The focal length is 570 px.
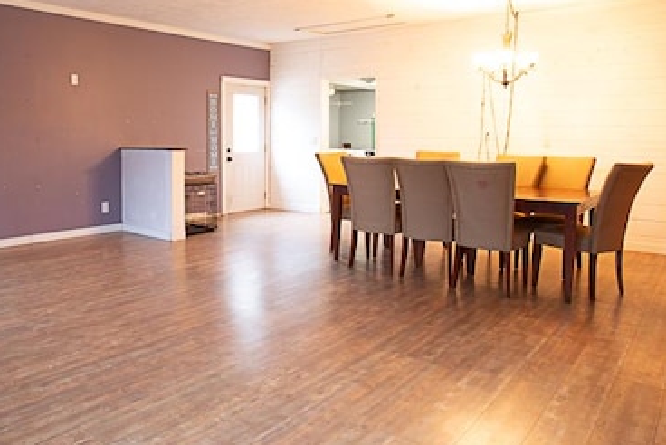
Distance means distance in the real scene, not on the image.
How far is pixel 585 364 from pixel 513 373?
434 mm

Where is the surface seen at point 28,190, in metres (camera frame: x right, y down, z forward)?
(-3.23, -0.34, 5.73)

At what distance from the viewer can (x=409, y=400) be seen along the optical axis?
2629 millimetres

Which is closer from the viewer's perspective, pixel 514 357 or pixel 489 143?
pixel 514 357

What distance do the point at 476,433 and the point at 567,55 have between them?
5.03 meters

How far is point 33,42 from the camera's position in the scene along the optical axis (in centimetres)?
560

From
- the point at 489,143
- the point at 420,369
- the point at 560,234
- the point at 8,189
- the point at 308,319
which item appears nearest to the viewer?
the point at 420,369

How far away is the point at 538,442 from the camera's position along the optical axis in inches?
92.2

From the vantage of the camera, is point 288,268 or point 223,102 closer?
point 288,268

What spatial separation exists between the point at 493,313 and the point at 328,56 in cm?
512

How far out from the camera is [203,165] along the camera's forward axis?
304 inches

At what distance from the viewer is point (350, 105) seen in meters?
12.1

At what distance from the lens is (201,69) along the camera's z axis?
750 centimetres

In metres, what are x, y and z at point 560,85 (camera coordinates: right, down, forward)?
(2.43, -1.50, 6.32)

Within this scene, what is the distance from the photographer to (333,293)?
4.25m

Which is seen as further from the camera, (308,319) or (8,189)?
(8,189)

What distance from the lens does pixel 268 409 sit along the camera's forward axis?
2.49 meters

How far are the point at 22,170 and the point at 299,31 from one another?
12.7ft

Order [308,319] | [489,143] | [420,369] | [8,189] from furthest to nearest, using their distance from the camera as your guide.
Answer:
[489,143] > [8,189] > [308,319] > [420,369]

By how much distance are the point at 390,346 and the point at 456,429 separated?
0.89m

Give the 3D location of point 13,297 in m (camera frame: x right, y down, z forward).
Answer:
(-2.28, 0.53, 3.91)

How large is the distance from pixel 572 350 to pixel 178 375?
6.97 feet

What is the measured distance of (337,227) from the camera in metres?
5.63
